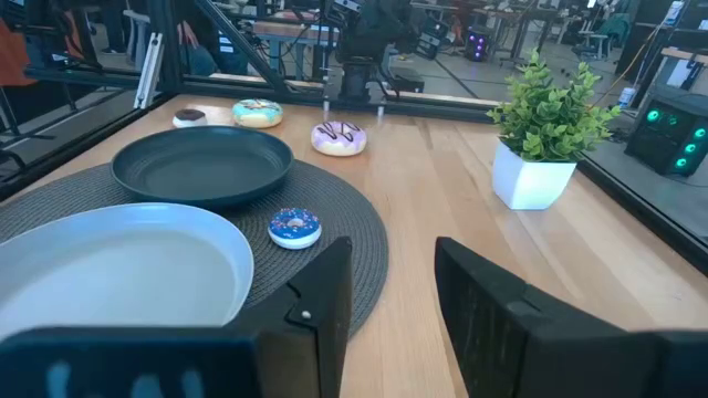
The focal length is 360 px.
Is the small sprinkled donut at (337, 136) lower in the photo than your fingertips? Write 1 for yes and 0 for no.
0
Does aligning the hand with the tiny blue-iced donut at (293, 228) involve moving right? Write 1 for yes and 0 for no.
0
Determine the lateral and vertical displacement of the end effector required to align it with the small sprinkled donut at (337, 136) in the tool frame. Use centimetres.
left 3.4 centimetres, down 4.2 centimetres
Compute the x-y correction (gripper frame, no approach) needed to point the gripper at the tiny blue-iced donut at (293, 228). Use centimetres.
left 6.6 centimetres, down 8.6 centimetres
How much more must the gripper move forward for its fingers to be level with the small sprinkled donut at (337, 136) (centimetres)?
42.5 centimetres
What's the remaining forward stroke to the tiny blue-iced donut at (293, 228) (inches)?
8.1 inches
